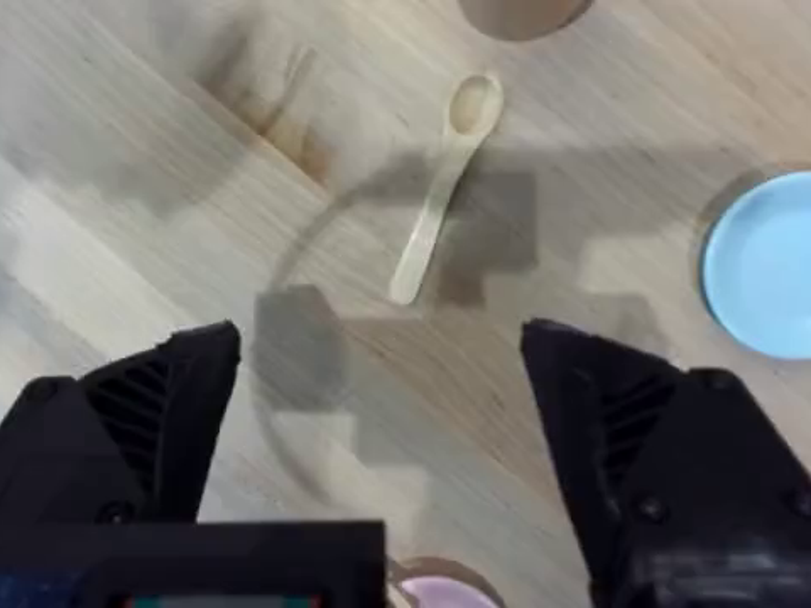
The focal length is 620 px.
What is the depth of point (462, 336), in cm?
29.0
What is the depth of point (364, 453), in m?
0.305
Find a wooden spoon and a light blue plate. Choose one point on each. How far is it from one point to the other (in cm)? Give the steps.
Wooden spoon: pixel (440, 183), depth ≈ 28.0 cm
Light blue plate: pixel (806, 262), depth ≈ 26.3 cm
Offset in the image plane ≈ 15.9 cm
Depth offset = 28.0 - 26.3 = 1.7 cm
Distance = √(offset in the image plane² + depth offset²) = √(15.9² + 1.7²) = 16.0 cm
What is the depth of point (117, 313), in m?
0.310
